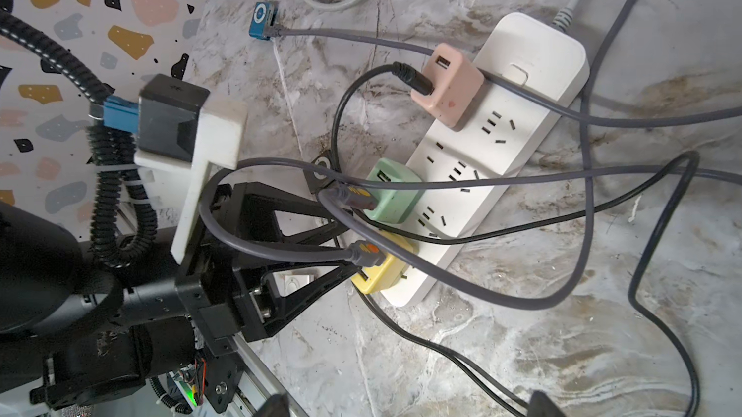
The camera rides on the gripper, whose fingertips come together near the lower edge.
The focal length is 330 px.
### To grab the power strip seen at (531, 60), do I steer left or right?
right

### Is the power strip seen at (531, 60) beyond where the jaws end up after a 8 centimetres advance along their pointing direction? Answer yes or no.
yes

